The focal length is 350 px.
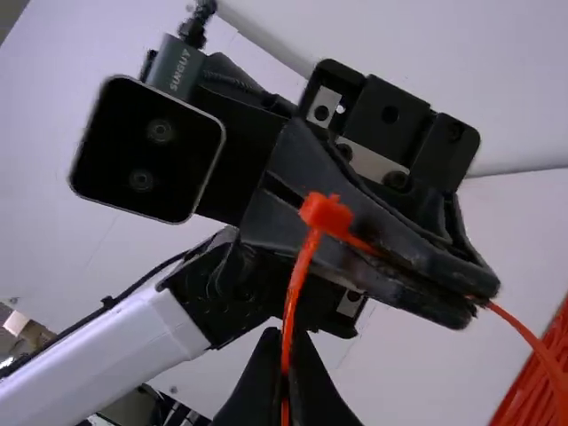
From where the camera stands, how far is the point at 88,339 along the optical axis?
0.733ft

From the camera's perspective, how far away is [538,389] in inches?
14.86

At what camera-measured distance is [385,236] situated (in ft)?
0.21

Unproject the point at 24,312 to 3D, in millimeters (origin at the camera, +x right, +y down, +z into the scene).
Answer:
(-563, 207, 744)

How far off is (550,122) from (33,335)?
315.5cm

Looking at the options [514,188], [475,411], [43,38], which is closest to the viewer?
[475,411]

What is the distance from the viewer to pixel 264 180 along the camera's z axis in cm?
12.2

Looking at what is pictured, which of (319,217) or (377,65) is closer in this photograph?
(319,217)

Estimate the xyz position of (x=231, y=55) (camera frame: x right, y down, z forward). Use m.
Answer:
(-0.121, -0.361, 0.775)

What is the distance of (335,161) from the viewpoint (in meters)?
0.10

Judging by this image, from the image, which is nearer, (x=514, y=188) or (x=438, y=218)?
(x=438, y=218)

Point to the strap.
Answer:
(292, 303)

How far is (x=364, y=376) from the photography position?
2.277 ft

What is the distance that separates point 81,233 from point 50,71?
1.151 feet

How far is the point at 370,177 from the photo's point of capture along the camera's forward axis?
121 mm

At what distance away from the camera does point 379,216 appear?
0.07 metres

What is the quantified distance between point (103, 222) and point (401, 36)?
682 millimetres

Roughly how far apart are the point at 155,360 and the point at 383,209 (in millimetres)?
211
